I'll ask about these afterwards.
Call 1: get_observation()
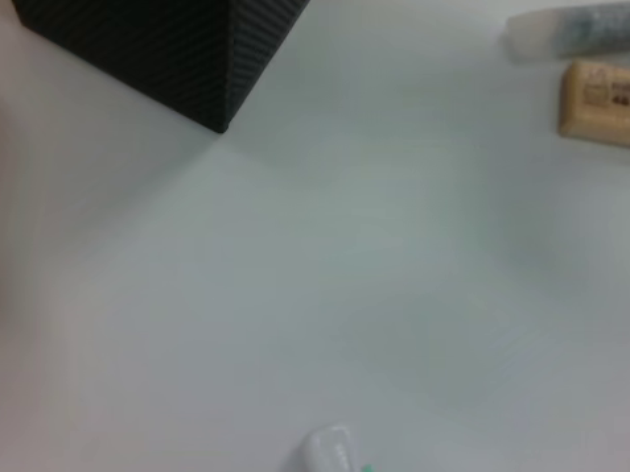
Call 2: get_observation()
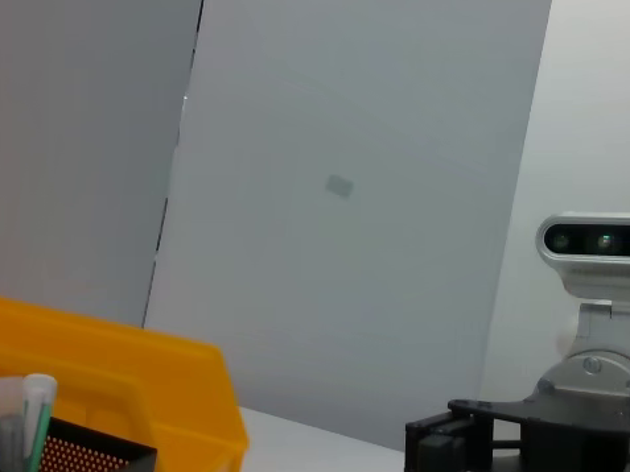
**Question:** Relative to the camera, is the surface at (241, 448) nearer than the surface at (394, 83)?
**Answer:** Yes

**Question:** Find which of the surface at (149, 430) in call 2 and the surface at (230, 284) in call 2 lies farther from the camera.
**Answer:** surface at (230, 284) in call 2

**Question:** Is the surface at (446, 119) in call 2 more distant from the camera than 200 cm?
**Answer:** No

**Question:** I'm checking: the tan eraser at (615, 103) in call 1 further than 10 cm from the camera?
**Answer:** Yes

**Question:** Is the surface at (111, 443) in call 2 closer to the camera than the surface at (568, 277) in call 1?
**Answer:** No

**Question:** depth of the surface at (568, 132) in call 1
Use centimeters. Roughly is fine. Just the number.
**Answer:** 26

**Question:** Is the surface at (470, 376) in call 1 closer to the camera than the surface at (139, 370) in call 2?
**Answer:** Yes

